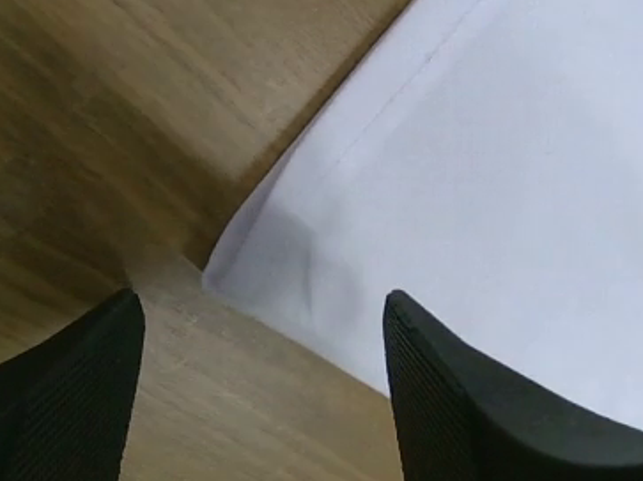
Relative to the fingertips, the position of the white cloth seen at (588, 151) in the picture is higher.
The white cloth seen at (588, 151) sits 10cm from the gripper's fingertips.
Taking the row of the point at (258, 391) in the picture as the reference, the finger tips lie above it.
